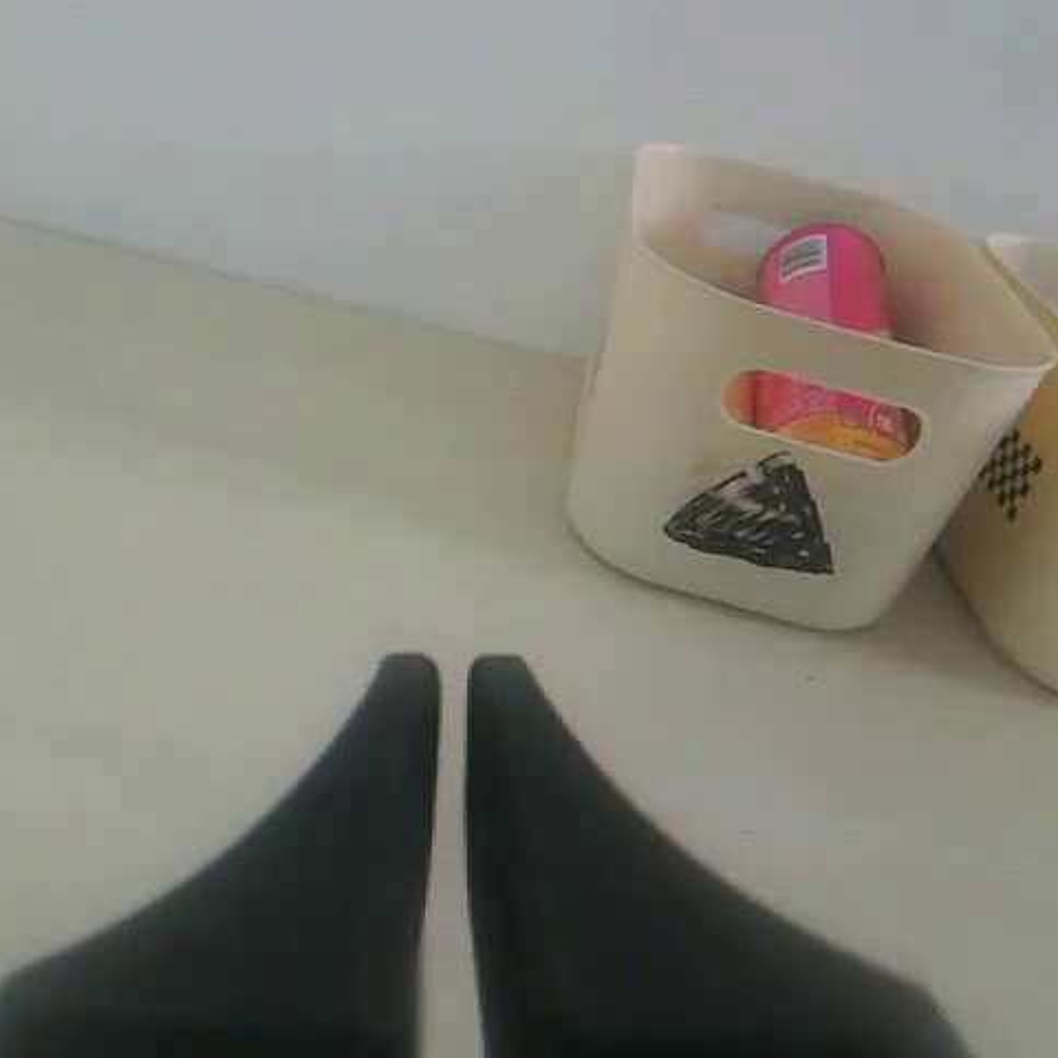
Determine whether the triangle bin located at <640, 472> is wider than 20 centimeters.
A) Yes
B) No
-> B
